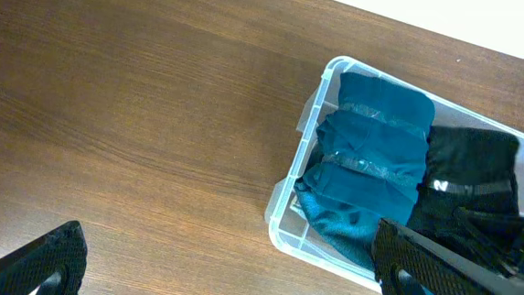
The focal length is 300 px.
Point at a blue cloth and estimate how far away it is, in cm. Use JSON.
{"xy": [356, 185], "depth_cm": 37.8}
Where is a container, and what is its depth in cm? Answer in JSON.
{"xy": [307, 252], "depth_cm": 36.9}
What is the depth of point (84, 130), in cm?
49.6
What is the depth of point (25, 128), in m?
0.488
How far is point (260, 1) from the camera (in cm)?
57.2
